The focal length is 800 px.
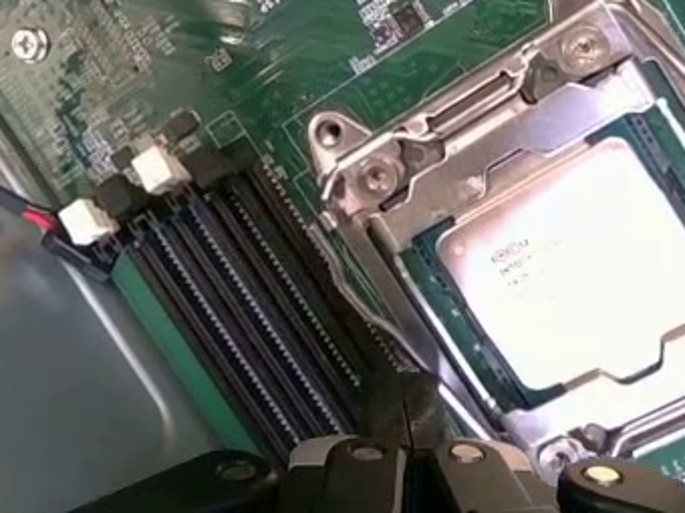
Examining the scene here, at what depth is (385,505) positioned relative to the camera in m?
0.098

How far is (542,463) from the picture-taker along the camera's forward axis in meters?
0.167

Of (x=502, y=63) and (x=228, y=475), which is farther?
(x=502, y=63)

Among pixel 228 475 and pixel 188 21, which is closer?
pixel 228 475

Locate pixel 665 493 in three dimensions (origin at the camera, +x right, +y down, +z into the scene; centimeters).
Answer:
(4.1, 3.0, 10.3)

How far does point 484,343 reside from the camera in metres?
0.165

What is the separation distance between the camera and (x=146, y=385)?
18.1 centimetres

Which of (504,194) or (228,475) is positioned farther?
(504,194)

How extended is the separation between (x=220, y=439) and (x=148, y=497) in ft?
0.295

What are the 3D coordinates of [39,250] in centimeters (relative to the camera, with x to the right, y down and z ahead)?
(-6.6, -0.1, 17.2)

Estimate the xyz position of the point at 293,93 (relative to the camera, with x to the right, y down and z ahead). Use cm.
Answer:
(-1.0, -3.4, 16.2)

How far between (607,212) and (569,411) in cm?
4.1

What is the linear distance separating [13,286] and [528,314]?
0.339ft

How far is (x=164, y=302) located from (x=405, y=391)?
0.064 m

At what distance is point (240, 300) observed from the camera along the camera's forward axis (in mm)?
176

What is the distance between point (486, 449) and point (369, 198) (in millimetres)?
60

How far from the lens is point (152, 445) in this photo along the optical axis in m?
0.174

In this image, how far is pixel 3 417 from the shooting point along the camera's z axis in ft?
0.470

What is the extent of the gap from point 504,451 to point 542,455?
5.1 cm

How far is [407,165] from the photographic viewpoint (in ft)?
0.516

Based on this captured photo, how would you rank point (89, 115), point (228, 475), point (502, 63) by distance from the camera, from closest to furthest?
1. point (228, 475)
2. point (502, 63)
3. point (89, 115)

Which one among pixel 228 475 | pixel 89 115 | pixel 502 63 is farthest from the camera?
pixel 89 115

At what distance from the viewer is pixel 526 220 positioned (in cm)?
15.2
